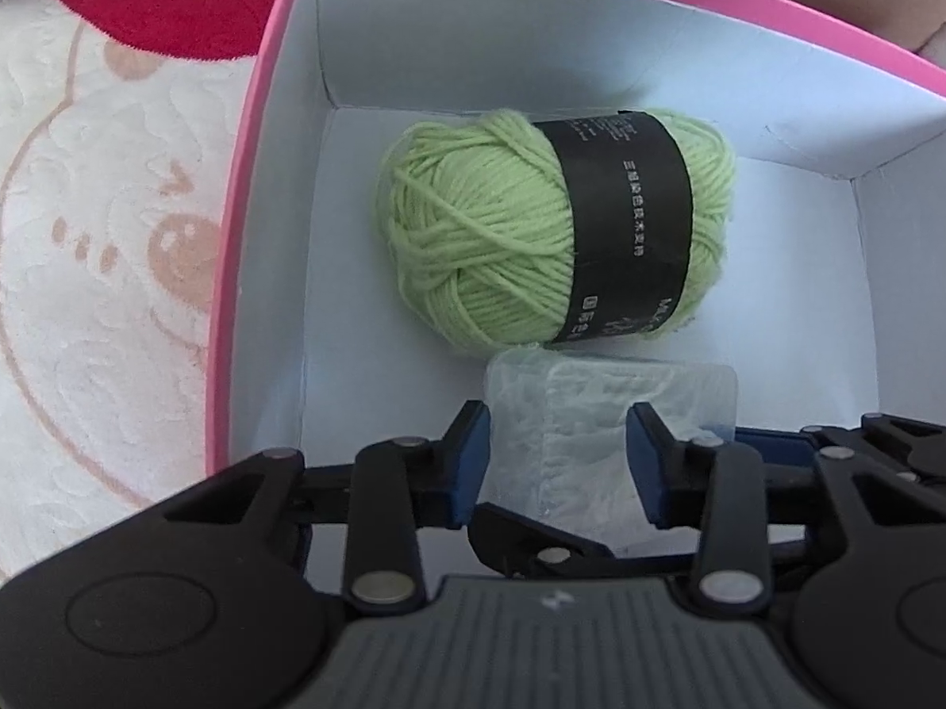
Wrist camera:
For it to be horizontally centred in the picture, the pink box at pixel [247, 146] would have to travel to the right.
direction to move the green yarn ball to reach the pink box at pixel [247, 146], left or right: left
